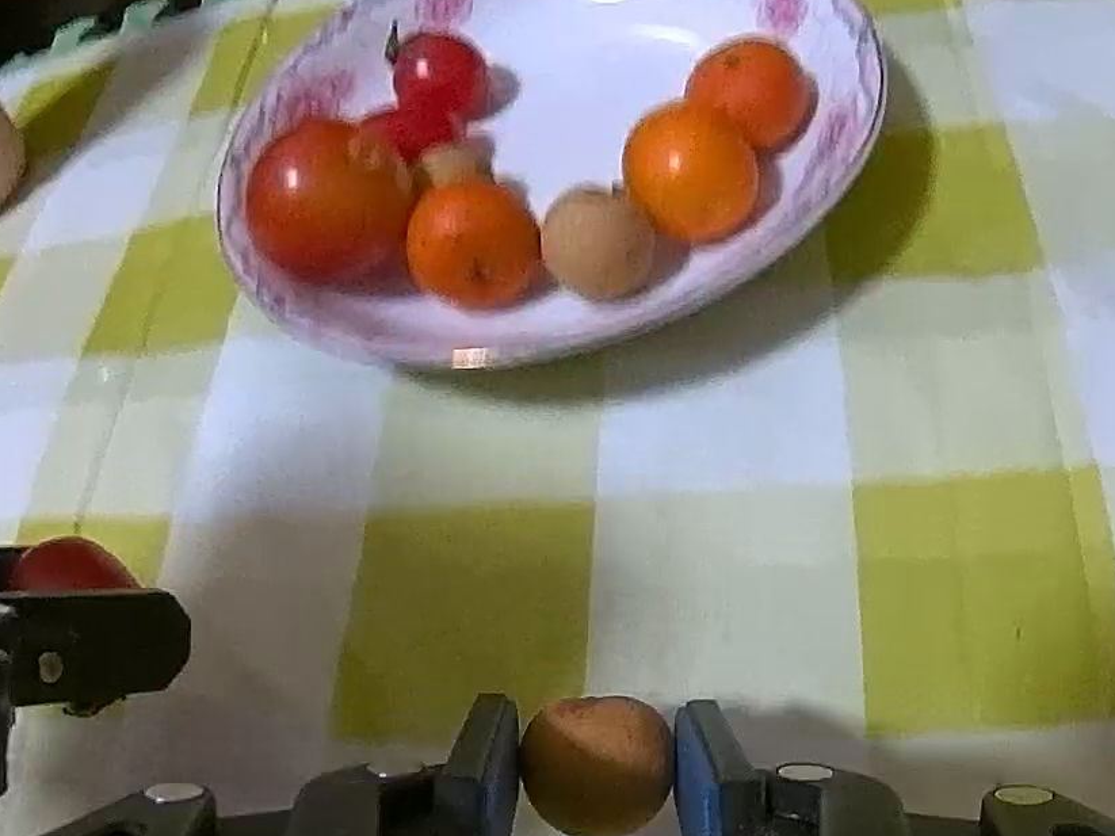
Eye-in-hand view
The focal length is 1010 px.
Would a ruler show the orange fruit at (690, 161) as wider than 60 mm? no
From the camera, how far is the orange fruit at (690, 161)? 227 mm
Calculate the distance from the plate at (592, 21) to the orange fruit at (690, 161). 104 mm
